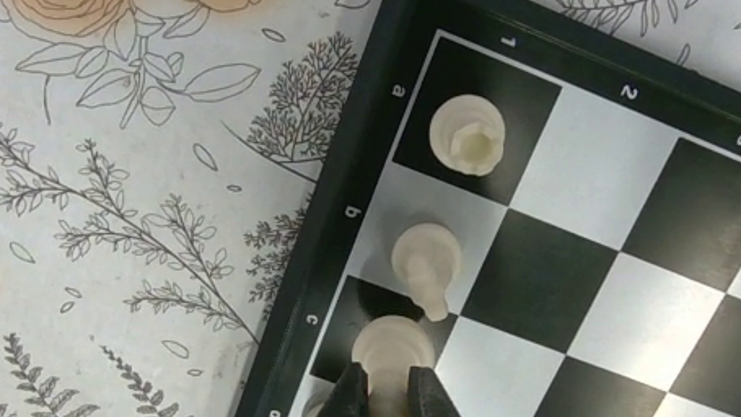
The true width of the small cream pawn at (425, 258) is 1.7 cm.
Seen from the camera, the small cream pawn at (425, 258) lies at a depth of 17.2 cm.
